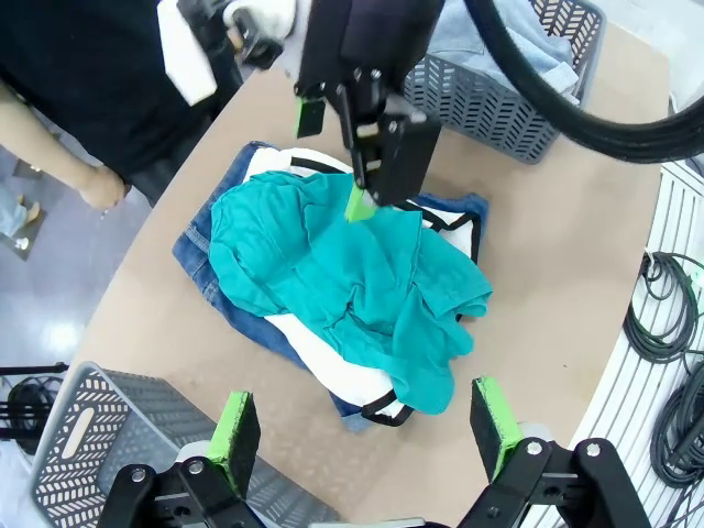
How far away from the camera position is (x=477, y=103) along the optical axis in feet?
1.286

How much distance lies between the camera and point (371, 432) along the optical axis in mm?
393

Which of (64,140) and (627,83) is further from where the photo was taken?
(64,140)

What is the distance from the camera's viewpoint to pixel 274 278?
385mm

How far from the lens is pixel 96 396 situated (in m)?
0.348

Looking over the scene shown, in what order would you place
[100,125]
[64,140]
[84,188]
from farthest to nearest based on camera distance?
[64,140] → [84,188] → [100,125]

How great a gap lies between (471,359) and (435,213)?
157 millimetres

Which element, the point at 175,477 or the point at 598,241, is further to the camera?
the point at 598,241

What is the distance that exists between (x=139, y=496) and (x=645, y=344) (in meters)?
0.660

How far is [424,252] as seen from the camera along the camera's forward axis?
1.230 feet

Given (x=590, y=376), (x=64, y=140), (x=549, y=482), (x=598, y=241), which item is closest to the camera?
(x=549, y=482)

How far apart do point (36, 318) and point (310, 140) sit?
1769 mm

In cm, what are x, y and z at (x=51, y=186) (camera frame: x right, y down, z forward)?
(-155.7, -41.7, 162.1)

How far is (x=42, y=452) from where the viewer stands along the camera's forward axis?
0.298m

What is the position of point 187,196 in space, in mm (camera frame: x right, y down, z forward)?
(-215, -93, 489)

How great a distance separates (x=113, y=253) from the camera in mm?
1462

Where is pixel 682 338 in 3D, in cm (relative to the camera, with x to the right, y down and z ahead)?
(54.3, 11.7, 47.9)

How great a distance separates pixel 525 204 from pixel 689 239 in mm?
416

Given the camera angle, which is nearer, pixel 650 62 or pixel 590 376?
pixel 590 376

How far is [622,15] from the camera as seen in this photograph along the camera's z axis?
3.712ft

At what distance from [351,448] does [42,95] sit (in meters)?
0.632

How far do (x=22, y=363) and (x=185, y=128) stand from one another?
168.0 cm

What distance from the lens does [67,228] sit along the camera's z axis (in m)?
1.535
